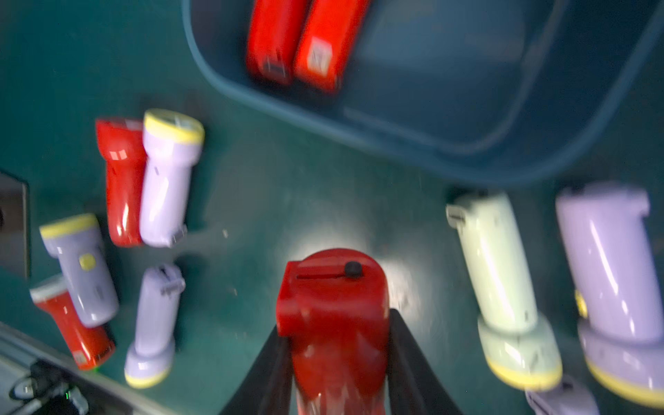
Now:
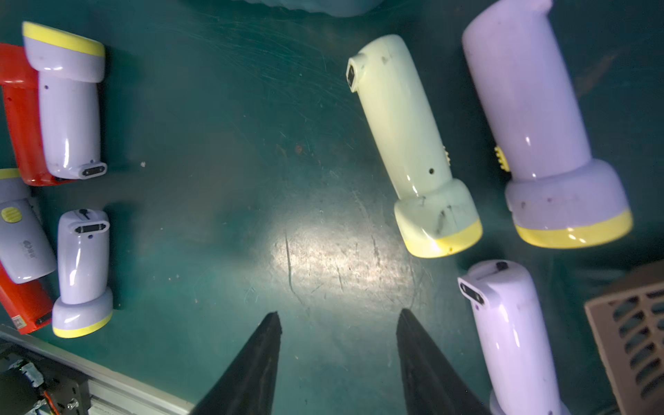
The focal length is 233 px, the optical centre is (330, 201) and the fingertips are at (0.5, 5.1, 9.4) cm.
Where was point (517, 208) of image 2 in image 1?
[595, 353]
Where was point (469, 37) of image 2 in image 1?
[568, 210]
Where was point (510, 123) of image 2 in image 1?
[599, 288]
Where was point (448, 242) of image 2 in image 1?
[538, 377]
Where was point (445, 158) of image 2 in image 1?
[534, 301]
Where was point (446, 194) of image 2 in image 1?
[539, 338]
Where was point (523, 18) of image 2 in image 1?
[623, 217]
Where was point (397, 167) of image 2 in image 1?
[493, 303]
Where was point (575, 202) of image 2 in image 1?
[650, 369]
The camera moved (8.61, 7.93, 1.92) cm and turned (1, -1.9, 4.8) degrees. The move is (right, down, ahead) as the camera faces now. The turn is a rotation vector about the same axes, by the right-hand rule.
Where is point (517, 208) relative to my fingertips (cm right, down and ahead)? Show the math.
Same point in image 1: (595, 353)
Lens distortion: small, but non-square pixels can throw off triangulation
Depth by eye ≈ 13.1 cm
Right of the camera = (x − centre x) × depth / focal length = (517 − 330) × 13.1 / 233 = 10.5 cm
Down from the camera = (y − centre y) × depth / focal length = (208 − 201) × 13.1 / 233 = 0.4 cm
Offset = (right, down, depth) − fingertips = (10.5, 0.4, 13.1) − (0.5, 5.1, 9.4) = (10.0, -4.7, 3.7) cm
Would the fingertips close on that exact spot? no
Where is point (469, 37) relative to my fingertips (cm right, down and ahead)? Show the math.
Same point in image 1: (568, 210)
Lens distortion: small
Corrected for the turn = (568, 210) rotated by (-1, 1.9, -4.8) degrees = (584, 193)
Disparity in y = 193 − 37 = 156 px
Pixels from centre = 193 − 201 = -8 px
Depth = (focal length × move down − pixels from centre × move ahead) / disparity = (233 × 7.93 − (-8) × 1.92) / 156 = (1847.69 − (-15.36)) / 156 = 1863.05 / 156 = 11.9 cm
Right of the camera ≈ 7.1 cm
Down from the camera ≈ -7.8 cm
Offset = (right, down, depth) − fingertips = (7.1, -7.8, 11.9) − (0.5, 5.1, 9.4) = (6.6, -12.9, 2.5) cm
Would the fingertips close on that exact spot? no
